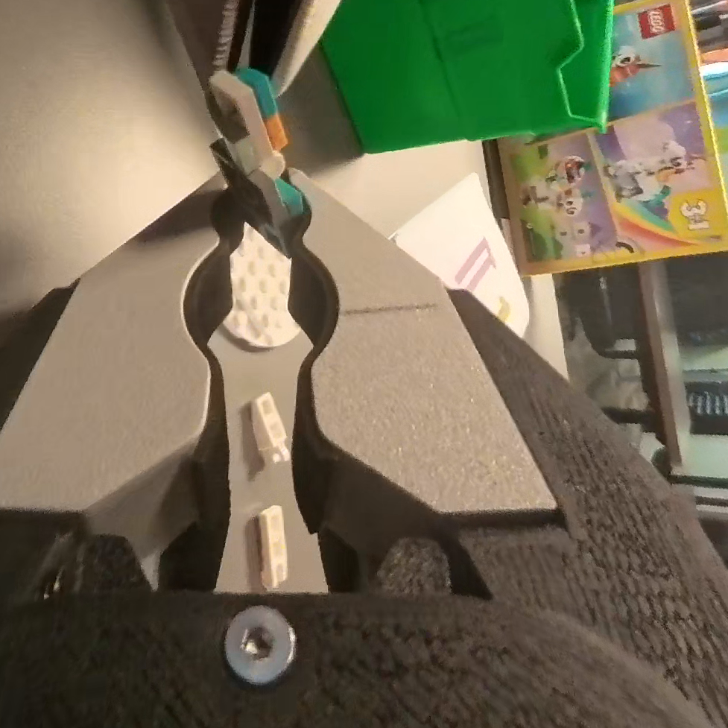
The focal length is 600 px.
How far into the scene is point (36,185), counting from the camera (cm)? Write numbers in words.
thirteen centimetres
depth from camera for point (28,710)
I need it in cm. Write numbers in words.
five centimetres
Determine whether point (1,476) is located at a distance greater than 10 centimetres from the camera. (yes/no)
no
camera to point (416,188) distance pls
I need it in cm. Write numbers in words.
thirty-four centimetres
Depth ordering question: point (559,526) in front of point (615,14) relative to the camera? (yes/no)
yes
